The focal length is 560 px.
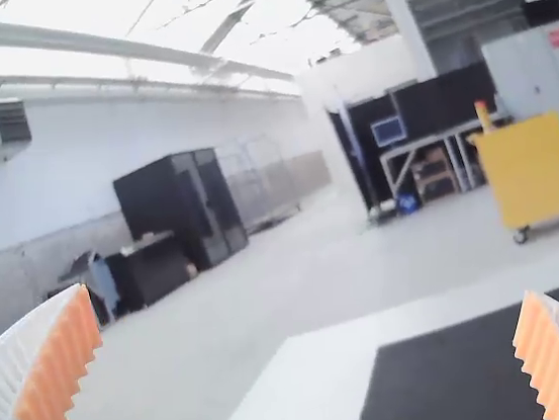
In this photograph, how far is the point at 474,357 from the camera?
726mm

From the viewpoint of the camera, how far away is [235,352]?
13.889 ft

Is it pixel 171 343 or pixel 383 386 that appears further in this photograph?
pixel 171 343

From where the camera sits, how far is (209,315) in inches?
227.83

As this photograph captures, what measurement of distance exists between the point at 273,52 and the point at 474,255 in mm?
6838

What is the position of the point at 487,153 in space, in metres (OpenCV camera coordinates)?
(1.550, -0.425, 3.920)

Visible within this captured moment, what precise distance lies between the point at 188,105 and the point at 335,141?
260.9cm

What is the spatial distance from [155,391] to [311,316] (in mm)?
1414

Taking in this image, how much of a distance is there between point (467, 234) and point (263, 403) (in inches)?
178.41

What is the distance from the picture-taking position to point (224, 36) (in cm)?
959.5

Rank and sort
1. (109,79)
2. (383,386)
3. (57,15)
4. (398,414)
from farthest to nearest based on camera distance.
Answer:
(109,79) → (57,15) → (383,386) → (398,414)

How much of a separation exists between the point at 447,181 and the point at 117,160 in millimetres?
4793

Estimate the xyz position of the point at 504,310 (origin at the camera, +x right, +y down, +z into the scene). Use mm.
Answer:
(370, 166, 847)

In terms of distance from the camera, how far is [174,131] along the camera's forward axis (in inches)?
358.08

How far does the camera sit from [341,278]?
5344mm

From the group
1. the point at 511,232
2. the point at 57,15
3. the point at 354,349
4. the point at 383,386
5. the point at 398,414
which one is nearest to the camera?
the point at 398,414

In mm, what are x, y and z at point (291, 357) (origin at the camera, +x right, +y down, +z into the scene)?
(22, 292, 1076)

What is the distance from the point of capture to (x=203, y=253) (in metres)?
7.89

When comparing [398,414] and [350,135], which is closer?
[398,414]

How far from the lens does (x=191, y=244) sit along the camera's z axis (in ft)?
25.92

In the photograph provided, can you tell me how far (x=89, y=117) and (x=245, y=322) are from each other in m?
4.02

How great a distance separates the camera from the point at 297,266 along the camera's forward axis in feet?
21.67

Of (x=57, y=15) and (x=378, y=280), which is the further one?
(x=57, y=15)
